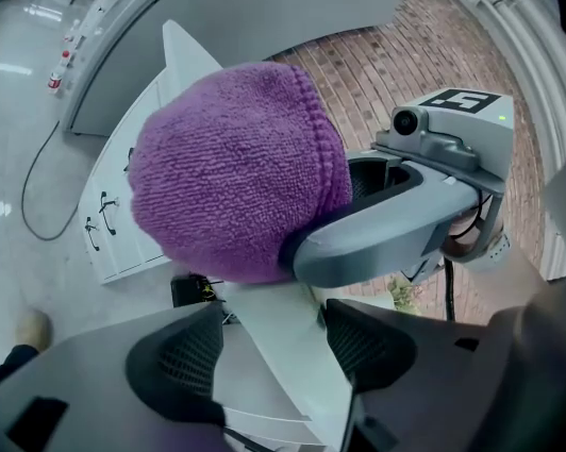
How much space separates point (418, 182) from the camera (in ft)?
0.230

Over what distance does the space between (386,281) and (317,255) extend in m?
0.864

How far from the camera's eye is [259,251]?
0.217 ft

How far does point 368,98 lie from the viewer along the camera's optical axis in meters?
0.548

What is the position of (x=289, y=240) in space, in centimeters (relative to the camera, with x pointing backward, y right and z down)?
(-6.7, 0.3, 0.6)

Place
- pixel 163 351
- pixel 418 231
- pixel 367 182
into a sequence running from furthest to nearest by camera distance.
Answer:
1. pixel 367 182
2. pixel 418 231
3. pixel 163 351

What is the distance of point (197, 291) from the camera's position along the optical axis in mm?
798

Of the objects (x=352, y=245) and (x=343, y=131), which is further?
(x=343, y=131)

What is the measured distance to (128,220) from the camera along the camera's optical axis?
0.248 metres

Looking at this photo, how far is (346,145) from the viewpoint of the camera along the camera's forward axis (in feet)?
2.032

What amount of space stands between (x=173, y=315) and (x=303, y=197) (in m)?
0.066

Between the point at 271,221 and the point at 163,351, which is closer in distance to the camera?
the point at 163,351

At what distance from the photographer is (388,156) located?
10.6 centimetres

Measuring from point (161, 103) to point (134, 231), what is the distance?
0.804 ft

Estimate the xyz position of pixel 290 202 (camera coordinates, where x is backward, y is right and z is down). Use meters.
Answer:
(-0.062, 0.003, -0.009)

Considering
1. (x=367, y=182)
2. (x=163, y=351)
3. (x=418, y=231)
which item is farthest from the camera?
(x=367, y=182)

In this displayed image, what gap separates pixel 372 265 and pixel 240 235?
52 mm

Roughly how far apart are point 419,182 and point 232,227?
0.096m

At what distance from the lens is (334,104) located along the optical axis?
0.587 m

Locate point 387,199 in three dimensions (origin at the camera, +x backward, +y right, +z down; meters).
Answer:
(-0.064, 0.046, -0.012)

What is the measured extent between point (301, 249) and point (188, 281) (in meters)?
0.942

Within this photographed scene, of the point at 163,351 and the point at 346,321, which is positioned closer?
the point at 163,351

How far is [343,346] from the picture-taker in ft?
0.192
